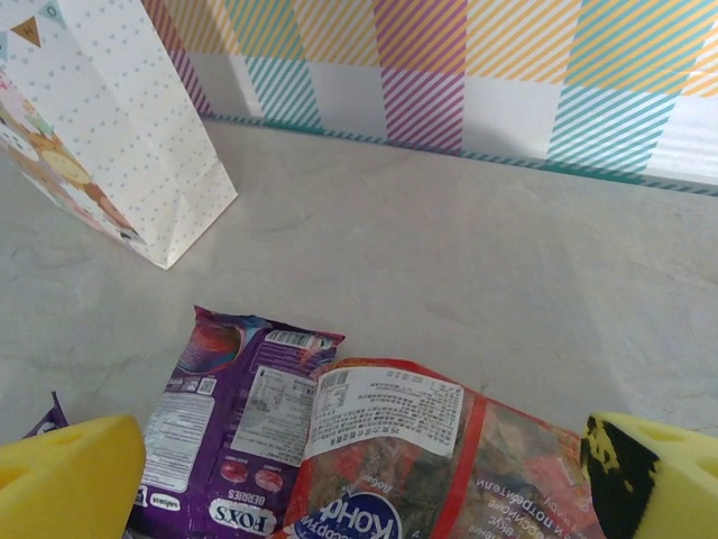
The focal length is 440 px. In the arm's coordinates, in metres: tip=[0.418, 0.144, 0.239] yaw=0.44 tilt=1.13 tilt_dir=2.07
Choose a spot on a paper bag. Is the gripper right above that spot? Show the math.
Paper bag: at (101, 126)
Spot straight below the gripper: (399, 530)
Offset right in the image ≈ -0.207 m
Offset up in the image ≈ 0.263 m
Image right, in the arm's axes = (cos(yaw), sin(yaw)) = (cos(0.44), sin(0.44)) = (0.905, 0.426)
Image up, in the arm's axes = (-sin(yaw), cos(yaw)) = (-0.426, 0.905)
Move = offset right * image right + offset up * image up = -0.207 * (0.905, 0.426) + 0.263 * (-0.426, 0.905) = (-0.299, 0.150) m
Target = tip + move = (0.418, 0.144) + (-0.299, 0.150) = (0.119, 0.294) m
Length of the move = sqrt((-0.299)^2 + 0.150^2) = 0.335 m
Lined up (within 0.02 m)? 0.335 >= 0.02, so no
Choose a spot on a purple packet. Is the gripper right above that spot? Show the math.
Purple packet: at (228, 426)
Spot straight below the gripper: (399, 530)
Offset right in the image ≈ -0.117 m
Offset up in the image ≈ 0.074 m
Image right, in the arm's axes = (cos(yaw), sin(yaw)) = (cos(0.44), sin(0.44)) = (0.905, 0.426)
Image up, in the arm's axes = (-sin(yaw), cos(yaw)) = (-0.426, 0.905)
Move = offset right * image right + offset up * image up = -0.117 * (0.905, 0.426) + 0.074 * (-0.426, 0.905) = (-0.137, 0.017) m
Target = tip + move = (0.418, 0.144) + (-0.137, 0.017) = (0.281, 0.161) m
Length of the move = sqrt((-0.137)^2 + 0.017^2) = 0.138 m
Lined up (within 0.02 m)? 0.138 >= 0.02, so no
